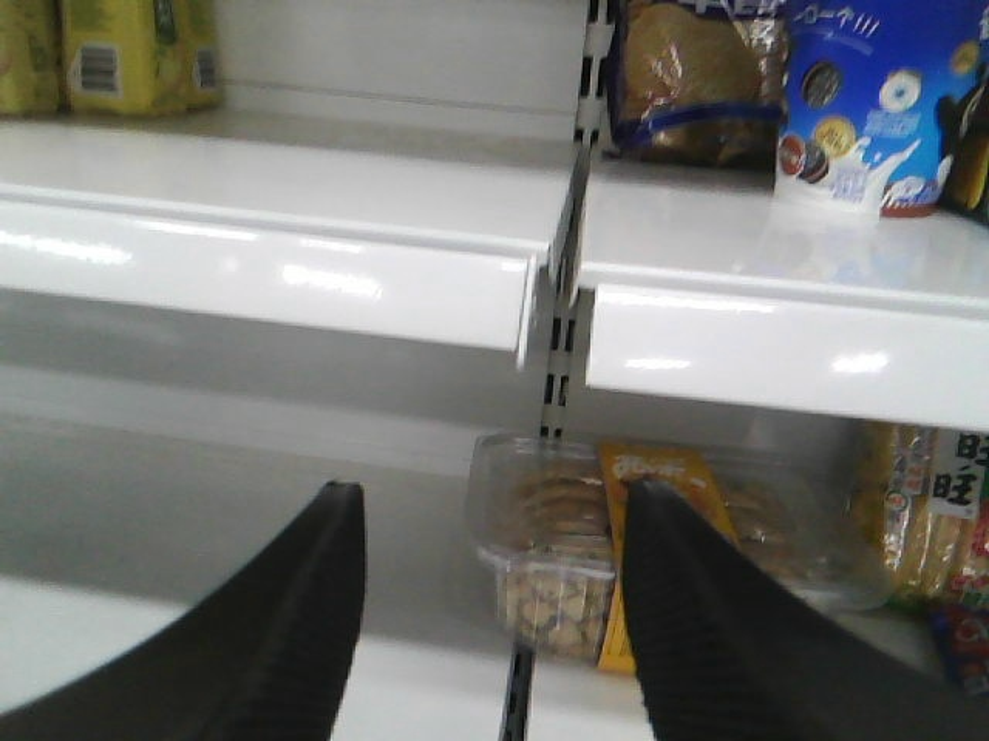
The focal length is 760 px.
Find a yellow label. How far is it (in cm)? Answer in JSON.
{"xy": [125, 47], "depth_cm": 45.1}
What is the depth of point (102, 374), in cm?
69.7
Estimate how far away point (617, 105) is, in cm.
45.1
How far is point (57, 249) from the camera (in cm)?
24.7
